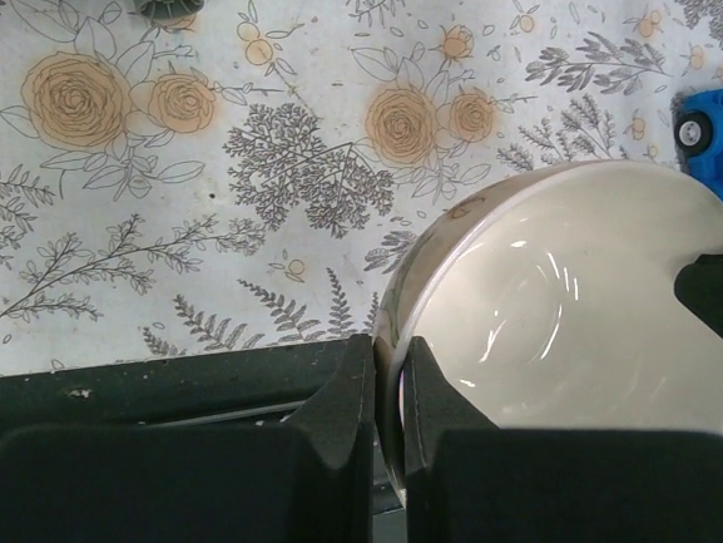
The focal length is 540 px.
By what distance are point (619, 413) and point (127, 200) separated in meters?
0.216

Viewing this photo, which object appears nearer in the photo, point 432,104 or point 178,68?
point 178,68

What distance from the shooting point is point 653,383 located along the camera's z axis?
17.2 cm

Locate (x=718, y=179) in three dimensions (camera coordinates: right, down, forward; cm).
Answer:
(22.5, -5.8, 32.1)

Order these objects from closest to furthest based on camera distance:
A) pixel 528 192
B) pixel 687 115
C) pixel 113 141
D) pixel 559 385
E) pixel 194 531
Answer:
pixel 194 531
pixel 528 192
pixel 559 385
pixel 113 141
pixel 687 115

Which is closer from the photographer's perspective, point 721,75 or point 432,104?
point 432,104

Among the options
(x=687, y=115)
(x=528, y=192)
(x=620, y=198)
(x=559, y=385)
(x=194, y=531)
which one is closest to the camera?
(x=194, y=531)

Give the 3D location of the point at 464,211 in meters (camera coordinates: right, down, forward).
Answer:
(0.026, -0.015, 0.135)

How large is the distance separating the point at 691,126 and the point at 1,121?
36.7 centimetres

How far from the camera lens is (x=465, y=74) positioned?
287mm

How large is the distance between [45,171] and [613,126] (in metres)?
0.302

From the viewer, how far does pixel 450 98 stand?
285mm

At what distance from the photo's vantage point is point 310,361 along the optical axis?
27.6cm

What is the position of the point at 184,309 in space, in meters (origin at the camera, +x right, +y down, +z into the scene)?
(-0.080, 0.017, 0.254)

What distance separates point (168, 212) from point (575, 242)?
0.175m

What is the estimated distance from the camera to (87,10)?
233 mm

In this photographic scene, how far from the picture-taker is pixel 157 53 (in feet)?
0.794

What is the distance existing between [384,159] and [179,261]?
0.363ft

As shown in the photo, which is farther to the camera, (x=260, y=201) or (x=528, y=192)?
(x=260, y=201)

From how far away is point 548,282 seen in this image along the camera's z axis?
180 mm

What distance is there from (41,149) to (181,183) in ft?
0.180

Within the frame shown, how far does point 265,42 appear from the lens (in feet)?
0.836

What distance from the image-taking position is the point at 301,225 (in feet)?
0.876
